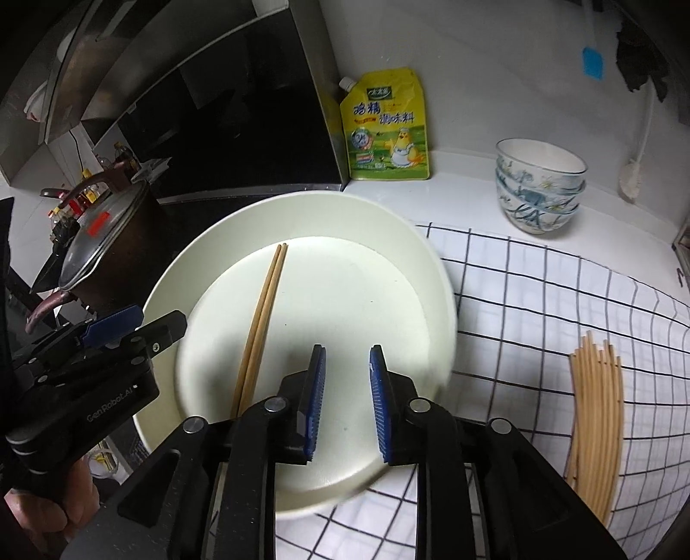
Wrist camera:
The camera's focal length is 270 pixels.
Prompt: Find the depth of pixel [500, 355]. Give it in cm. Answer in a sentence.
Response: The camera sees pixel [500, 355] at a depth of 20.6 cm.

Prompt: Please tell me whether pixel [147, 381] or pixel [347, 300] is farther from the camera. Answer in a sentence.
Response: Between pixel [347, 300] and pixel [147, 381], the one that lies farther from the camera is pixel [347, 300].

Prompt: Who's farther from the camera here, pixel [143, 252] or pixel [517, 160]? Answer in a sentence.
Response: Of pixel [143, 252] and pixel [517, 160], the more distant from the viewpoint is pixel [143, 252].

